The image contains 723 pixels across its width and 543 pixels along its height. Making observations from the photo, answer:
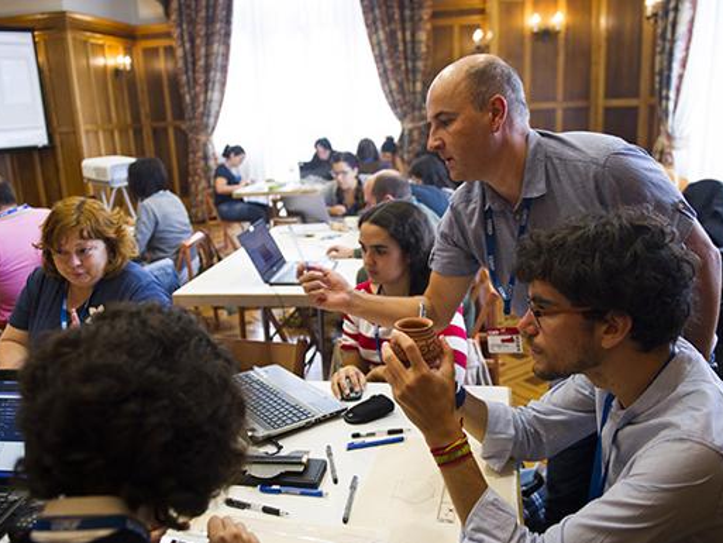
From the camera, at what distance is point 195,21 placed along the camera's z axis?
27.0 ft

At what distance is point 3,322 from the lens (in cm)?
306

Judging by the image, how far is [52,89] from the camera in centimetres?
759

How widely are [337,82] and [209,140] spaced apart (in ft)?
6.35

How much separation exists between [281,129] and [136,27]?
2.53 metres

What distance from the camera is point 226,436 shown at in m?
0.71

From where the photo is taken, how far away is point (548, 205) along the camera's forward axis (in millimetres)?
1707

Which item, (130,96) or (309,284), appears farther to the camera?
(130,96)

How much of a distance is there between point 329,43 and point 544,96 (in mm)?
2788

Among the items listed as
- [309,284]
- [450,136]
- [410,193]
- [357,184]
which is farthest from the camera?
[357,184]

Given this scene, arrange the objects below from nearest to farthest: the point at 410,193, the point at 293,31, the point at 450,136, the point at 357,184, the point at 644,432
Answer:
the point at 644,432
the point at 450,136
the point at 410,193
the point at 357,184
the point at 293,31

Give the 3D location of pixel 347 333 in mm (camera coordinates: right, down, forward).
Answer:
(-52, 225, 2287)

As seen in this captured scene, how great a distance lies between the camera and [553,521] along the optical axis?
172 cm

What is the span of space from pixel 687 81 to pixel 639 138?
1466 mm

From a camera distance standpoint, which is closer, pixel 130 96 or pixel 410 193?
pixel 410 193

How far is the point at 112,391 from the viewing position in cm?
62

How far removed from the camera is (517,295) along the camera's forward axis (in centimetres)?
177

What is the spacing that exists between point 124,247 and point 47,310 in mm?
368

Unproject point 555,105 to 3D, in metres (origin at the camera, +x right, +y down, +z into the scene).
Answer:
(2.27, -1.95, 7.46)

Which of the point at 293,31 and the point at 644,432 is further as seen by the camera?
the point at 293,31

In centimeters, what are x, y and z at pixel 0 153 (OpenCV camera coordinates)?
(-421, -138, 723)

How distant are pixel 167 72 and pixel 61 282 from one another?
7296 mm

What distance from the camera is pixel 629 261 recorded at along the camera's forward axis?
44.1 inches
